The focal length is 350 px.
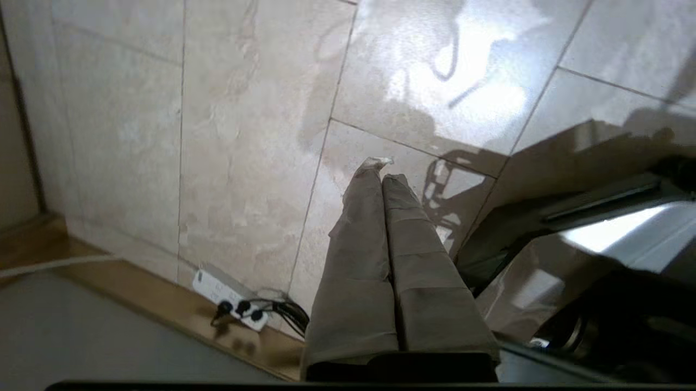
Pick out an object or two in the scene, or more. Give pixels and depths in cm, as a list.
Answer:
- white power strip (234, 299): 103.3 cm

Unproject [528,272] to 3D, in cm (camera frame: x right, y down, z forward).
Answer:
(23.6, 9.6, 46.1)

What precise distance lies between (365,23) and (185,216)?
0.674 meters

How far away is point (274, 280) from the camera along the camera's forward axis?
95.7 cm

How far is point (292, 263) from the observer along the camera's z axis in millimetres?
910

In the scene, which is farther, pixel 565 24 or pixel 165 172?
pixel 165 172

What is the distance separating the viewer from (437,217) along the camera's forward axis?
0.737 m

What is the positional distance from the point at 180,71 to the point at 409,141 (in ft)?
1.681

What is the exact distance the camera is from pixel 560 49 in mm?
548

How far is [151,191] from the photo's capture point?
3.104 feet

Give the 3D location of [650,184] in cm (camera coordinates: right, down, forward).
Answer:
(33.4, -1.6, 38.7)

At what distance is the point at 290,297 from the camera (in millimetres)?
966

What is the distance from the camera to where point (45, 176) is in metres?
1.051

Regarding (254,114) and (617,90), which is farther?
(254,114)

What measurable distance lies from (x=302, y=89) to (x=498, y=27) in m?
0.362

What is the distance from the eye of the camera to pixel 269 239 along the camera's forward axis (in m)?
0.898

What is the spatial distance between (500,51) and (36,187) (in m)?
1.288
